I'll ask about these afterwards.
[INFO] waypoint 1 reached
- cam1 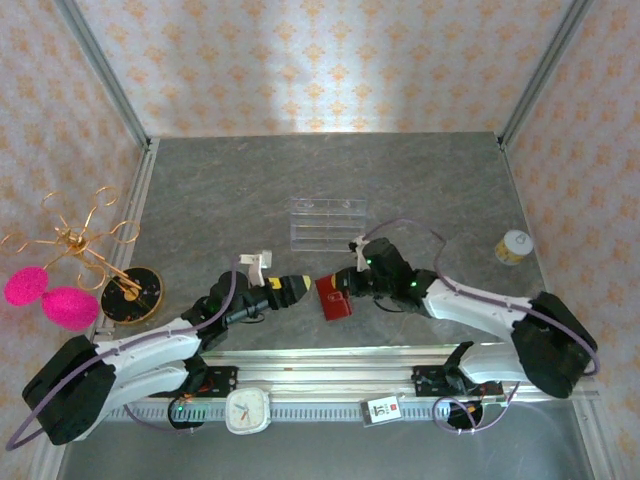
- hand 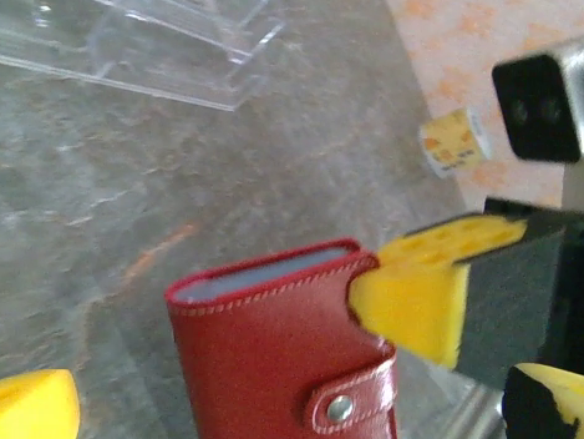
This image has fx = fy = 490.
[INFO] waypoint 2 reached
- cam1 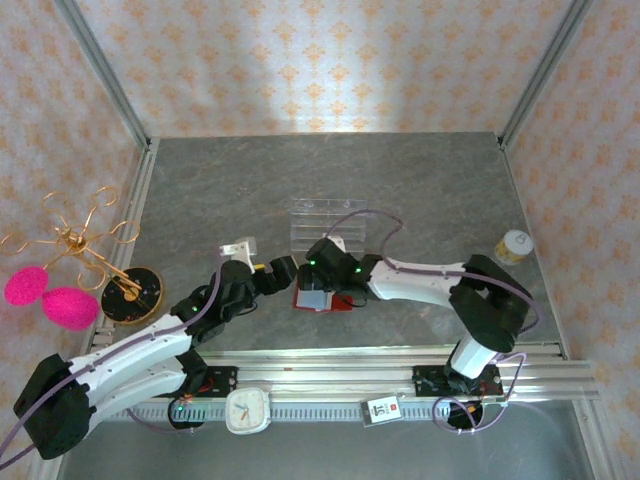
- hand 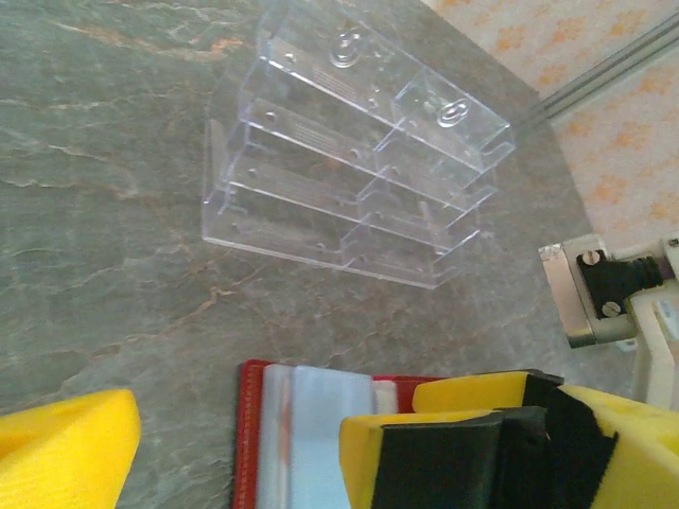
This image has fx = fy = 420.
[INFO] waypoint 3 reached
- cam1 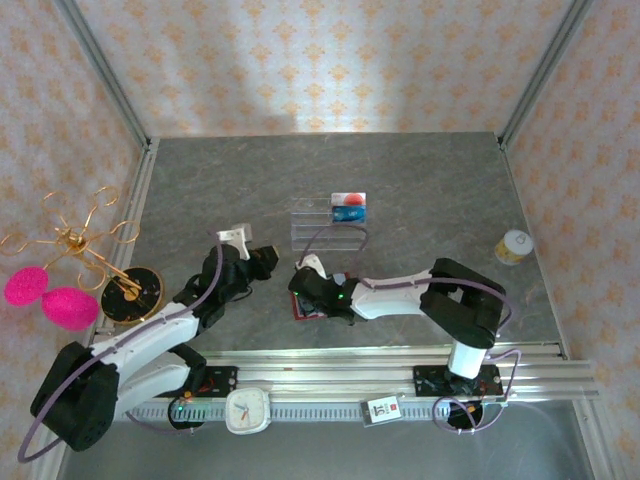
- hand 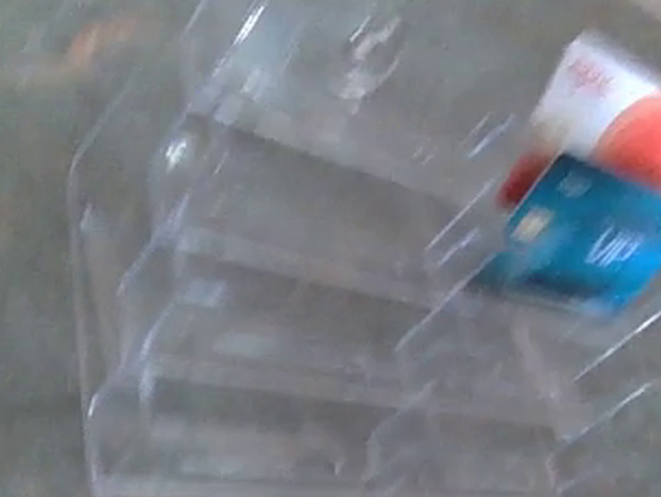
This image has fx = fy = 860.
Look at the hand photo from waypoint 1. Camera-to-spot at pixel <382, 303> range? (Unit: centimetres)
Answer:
The camera sees the spot at pixel <382, 303> at a depth of 16.4 cm.
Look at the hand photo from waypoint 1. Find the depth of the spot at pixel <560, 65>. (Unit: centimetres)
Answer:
The z-distance from the camera to the spot at pixel <560, 65> is 16.2 cm.
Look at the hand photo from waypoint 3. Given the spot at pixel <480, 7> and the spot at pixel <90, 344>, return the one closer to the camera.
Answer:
In the comparison between the spot at pixel <480, 7> and the spot at pixel <90, 344>, the closer to the camera is the spot at pixel <90, 344>.
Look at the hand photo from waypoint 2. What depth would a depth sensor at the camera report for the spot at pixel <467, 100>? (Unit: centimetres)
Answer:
From the lens, the spot at pixel <467, 100> is about 28.7 cm away.
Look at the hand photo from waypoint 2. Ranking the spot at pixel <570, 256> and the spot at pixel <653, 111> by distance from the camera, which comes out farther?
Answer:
Of the spot at pixel <570, 256> and the spot at pixel <653, 111>, the camera is farther from the spot at pixel <653, 111>.
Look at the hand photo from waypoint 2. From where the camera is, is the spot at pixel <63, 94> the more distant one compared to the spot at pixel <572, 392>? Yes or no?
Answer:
Yes.
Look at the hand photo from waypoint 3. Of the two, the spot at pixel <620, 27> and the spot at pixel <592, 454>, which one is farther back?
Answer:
Of the two, the spot at pixel <620, 27> and the spot at pixel <592, 454>, the farther is the spot at pixel <620, 27>.
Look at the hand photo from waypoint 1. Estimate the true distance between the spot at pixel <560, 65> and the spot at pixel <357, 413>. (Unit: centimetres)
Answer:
The actual distance between the spot at pixel <560, 65> and the spot at pixel <357, 413> is close to 13.8 cm.
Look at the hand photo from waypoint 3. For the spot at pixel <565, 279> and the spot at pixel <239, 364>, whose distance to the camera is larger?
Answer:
Of the spot at pixel <565, 279> and the spot at pixel <239, 364>, the one with the larger depth is the spot at pixel <565, 279>.
